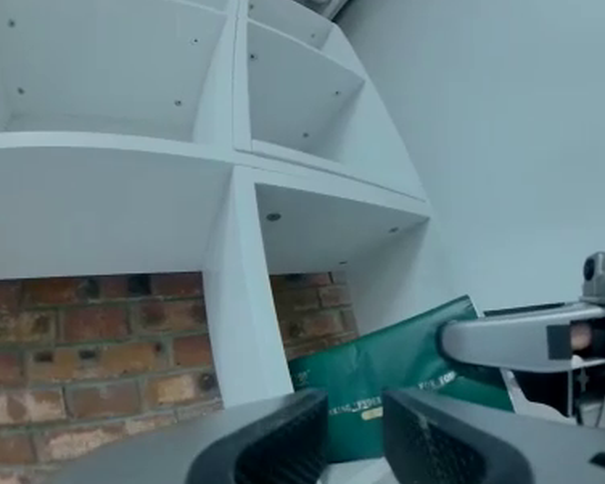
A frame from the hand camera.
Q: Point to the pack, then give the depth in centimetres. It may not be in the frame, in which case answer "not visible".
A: (x=378, y=375), 14cm
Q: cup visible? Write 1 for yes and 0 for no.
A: 0
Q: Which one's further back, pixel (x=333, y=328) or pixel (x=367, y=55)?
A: That's pixel (x=367, y=55).
